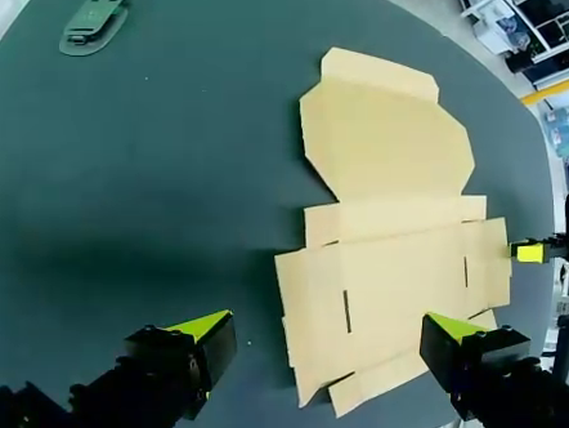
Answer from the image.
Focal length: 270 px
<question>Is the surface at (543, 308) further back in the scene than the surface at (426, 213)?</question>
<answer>yes</answer>
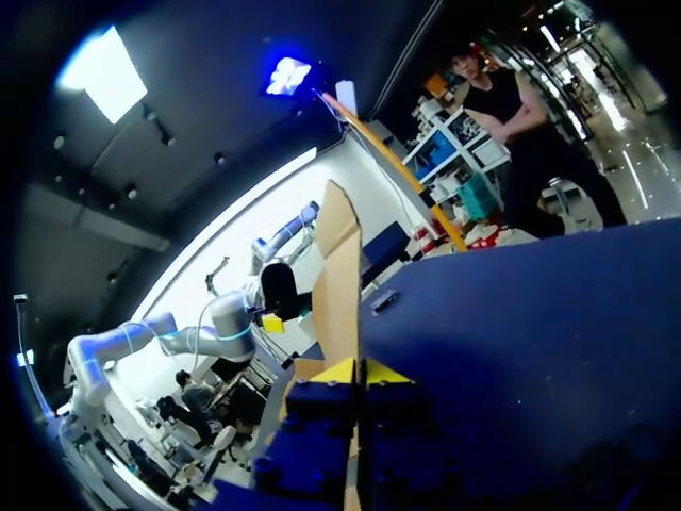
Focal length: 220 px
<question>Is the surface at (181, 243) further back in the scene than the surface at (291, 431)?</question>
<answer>yes</answer>
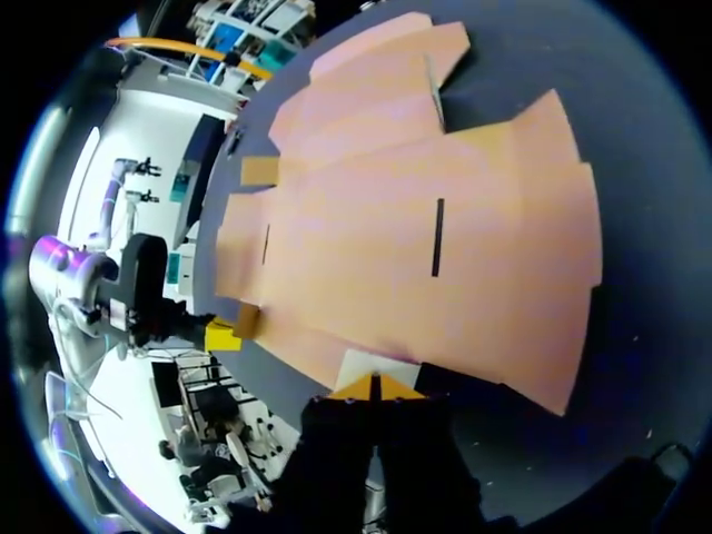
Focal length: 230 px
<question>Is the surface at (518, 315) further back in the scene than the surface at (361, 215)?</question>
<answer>no</answer>
